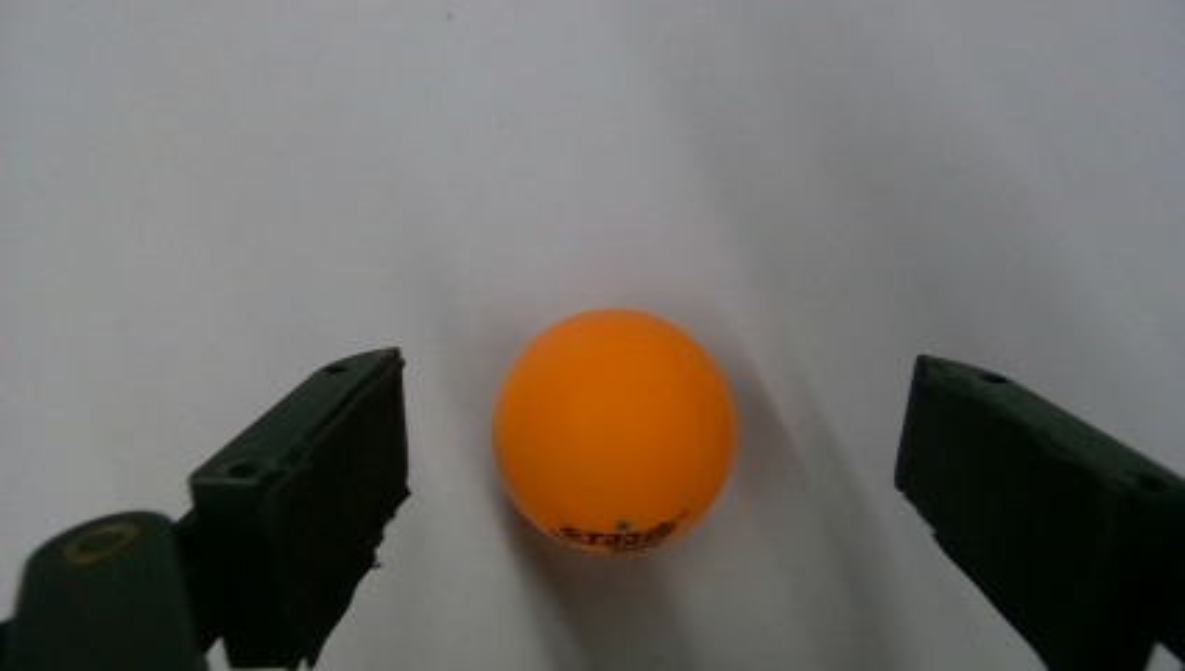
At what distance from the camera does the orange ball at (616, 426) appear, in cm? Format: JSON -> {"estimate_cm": 8.7}
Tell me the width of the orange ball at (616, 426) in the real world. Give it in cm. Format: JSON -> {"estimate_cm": 3.8}
